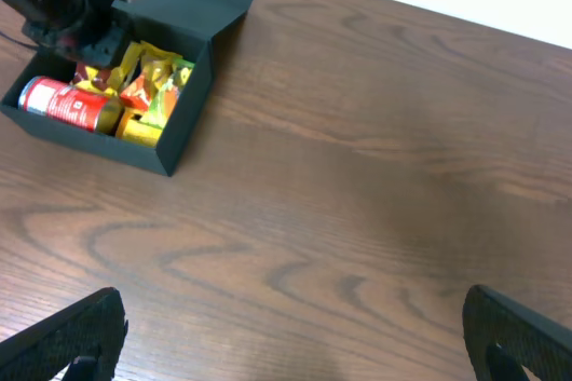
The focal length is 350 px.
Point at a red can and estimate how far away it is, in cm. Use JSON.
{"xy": [52, 99], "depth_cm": 42.5}
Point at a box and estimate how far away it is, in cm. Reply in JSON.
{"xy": [206, 15], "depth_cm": 59.7}
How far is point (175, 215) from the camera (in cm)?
45.9
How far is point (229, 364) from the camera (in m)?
0.402
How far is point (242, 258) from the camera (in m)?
0.448
